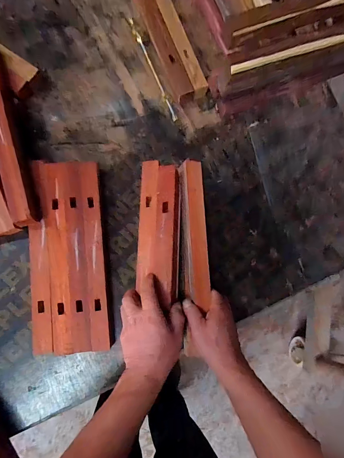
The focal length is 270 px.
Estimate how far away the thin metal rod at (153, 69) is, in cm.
54.6
